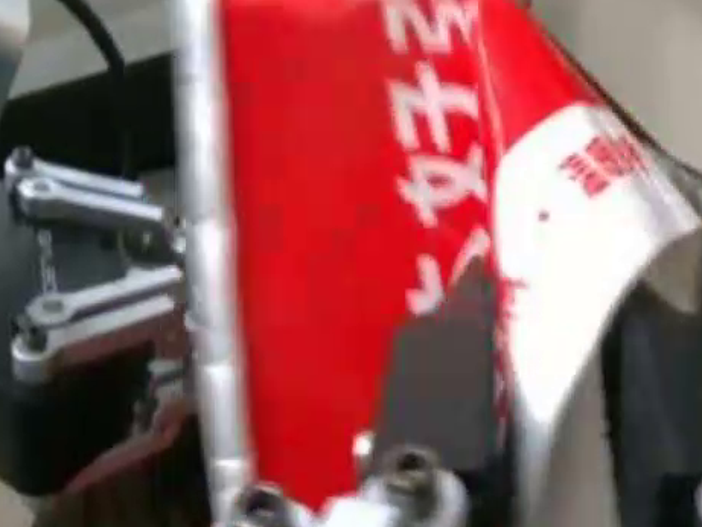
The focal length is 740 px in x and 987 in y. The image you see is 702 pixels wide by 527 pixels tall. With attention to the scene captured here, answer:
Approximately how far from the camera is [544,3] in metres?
0.80

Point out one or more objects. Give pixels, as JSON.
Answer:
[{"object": "packet", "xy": [358, 223]}]

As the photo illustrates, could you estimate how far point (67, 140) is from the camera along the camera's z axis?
819 millimetres

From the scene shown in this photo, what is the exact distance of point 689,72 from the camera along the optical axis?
0.56 m

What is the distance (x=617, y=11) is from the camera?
2.151ft

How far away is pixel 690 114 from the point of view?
56.2 centimetres
